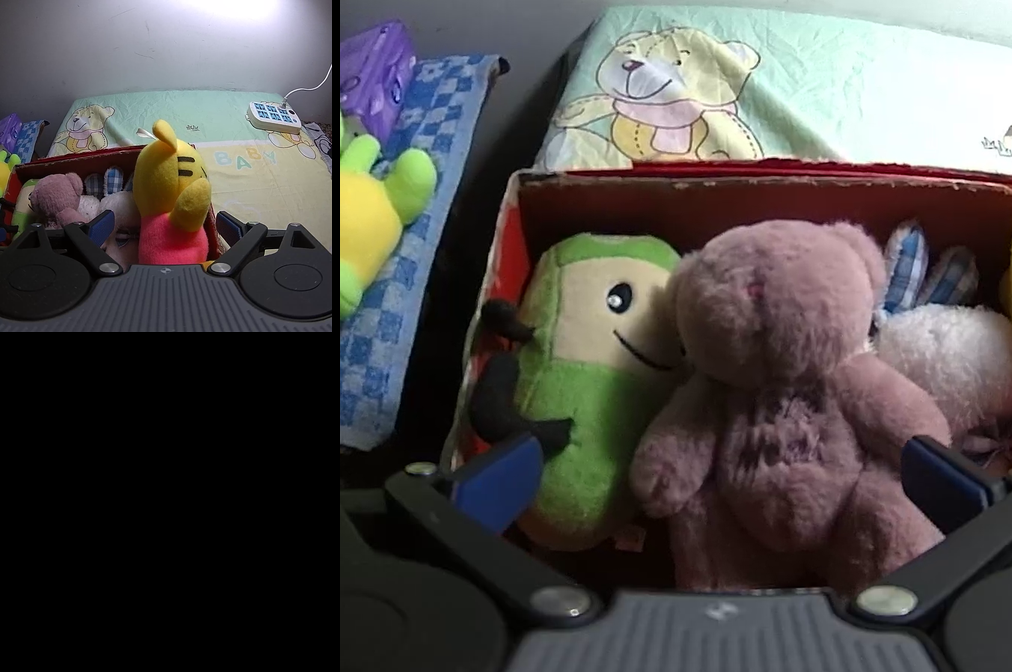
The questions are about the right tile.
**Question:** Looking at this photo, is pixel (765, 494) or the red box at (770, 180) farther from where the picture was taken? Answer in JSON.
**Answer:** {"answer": "red box at (770, 180)"}

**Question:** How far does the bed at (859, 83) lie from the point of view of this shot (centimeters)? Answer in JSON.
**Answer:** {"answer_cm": 45.4}

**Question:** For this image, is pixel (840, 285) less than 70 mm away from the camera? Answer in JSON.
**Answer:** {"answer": false}

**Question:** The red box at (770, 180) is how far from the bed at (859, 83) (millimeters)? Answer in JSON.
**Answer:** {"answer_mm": 318}

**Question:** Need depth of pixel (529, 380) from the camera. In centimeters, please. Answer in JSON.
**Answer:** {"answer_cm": 19.0}

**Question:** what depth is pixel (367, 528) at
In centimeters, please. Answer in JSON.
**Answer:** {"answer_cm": 8.6}

